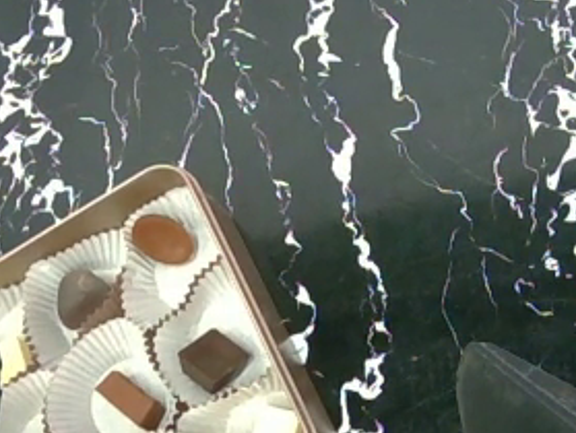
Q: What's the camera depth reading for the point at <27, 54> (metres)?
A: 0.569 m
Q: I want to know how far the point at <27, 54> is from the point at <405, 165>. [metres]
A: 0.290 m
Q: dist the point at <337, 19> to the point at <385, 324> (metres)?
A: 0.193 m
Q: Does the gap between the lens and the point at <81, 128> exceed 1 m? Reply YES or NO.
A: NO
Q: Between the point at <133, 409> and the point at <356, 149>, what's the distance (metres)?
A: 0.187 m
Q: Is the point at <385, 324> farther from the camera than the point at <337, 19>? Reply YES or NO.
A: NO
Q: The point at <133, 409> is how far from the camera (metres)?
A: 0.417 m
